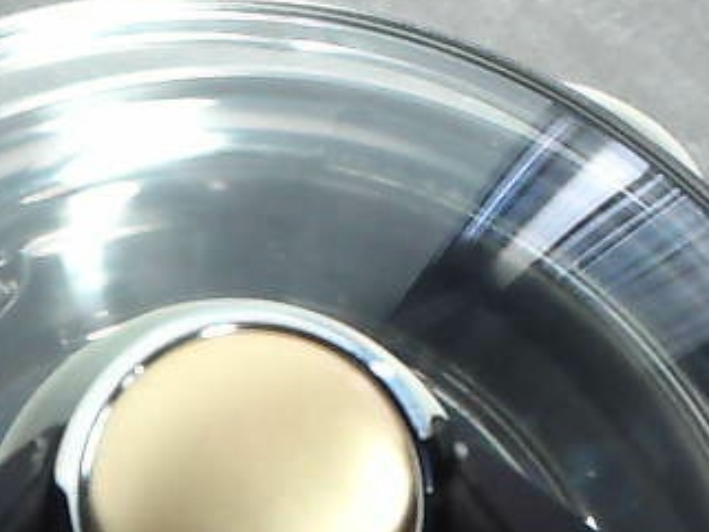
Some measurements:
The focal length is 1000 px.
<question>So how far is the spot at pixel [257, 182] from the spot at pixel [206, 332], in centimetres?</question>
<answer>8 centimetres</answer>
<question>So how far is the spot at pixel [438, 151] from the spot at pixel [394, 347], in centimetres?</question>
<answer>4 centimetres</answer>
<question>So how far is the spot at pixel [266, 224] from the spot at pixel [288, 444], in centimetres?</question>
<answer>9 centimetres</answer>
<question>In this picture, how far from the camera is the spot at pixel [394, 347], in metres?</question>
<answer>0.20 metres</answer>
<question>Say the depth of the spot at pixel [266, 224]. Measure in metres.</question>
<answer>0.20 metres</answer>
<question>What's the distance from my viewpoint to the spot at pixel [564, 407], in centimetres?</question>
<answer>19 centimetres</answer>
